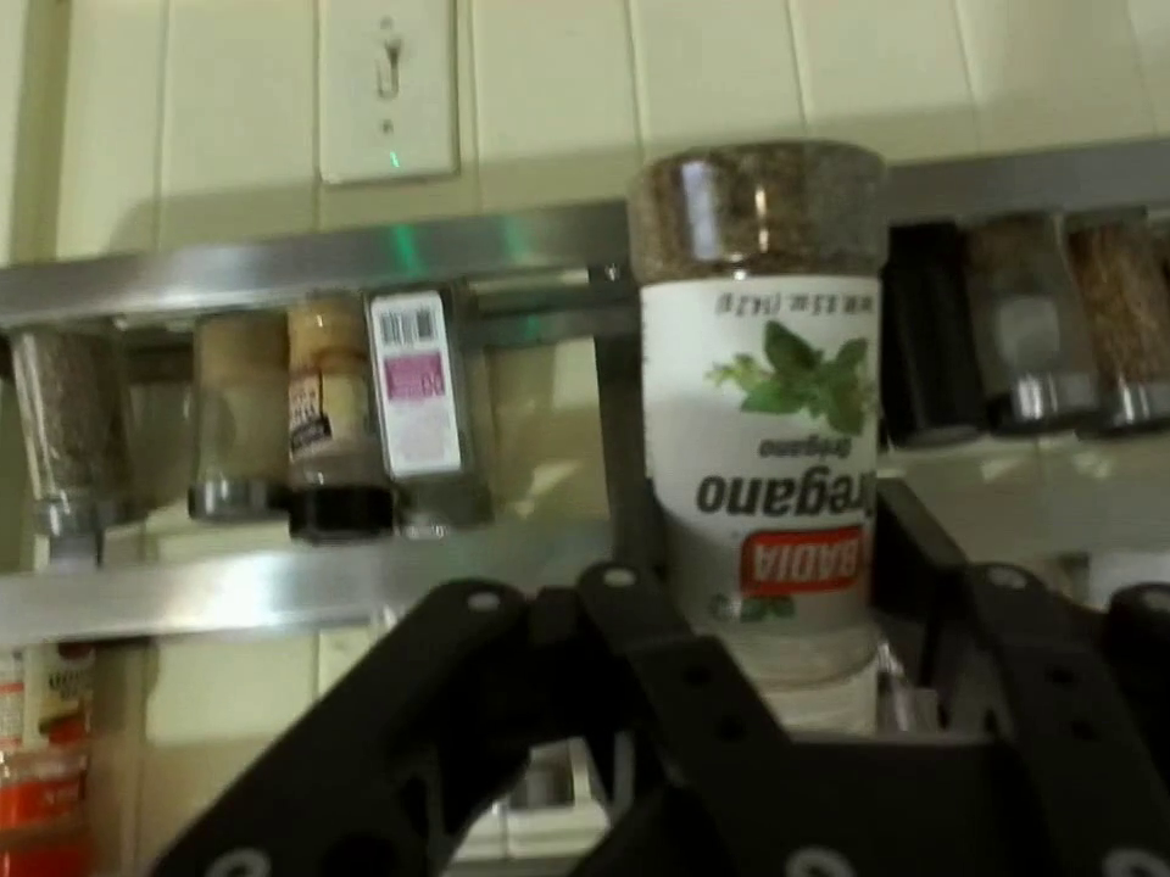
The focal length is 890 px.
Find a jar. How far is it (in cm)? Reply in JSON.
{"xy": [756, 214], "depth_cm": 13.9}
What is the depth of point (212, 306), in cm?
37.3
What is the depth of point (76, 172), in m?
0.478
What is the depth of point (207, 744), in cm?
40.5
